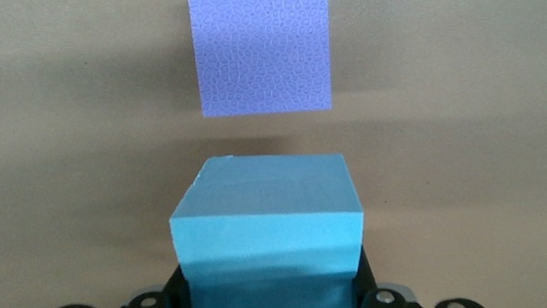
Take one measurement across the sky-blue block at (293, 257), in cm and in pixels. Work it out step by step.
Real size ≈ 5.9 cm
Edges: (177, 257), (359, 257)
Apparent size = 359 − 177 = 182 px
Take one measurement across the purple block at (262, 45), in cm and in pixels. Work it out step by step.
Real size ≈ 5.9 cm
Edges: (194, 50), (328, 41)
Apparent size = √((328 − 194)² + (50 − 41)²) = 134 px
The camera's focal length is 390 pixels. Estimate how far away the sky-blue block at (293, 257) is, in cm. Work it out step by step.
Distance = focal length × real size ÷ apparent size = 390 × 5.9 ÷ 182 = 12.6 cm
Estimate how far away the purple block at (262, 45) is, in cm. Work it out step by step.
Distance = focal length × real size ÷ apparent size = 390 × 5.9 ÷ 134 = 17.2 cm
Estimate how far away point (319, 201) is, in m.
0.13
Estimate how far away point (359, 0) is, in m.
0.22
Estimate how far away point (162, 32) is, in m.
0.22
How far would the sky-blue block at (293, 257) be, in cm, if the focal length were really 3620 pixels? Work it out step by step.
Distance = focal length × real size ÷ apparent size = 3620 × 5.9 ÷ 182 = 117.4 cm
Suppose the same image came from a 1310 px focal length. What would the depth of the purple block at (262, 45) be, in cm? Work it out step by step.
Distance = focal length × real size ÷ apparent size = 1310 × 5.9 ÷ 134 = 57.7 cm
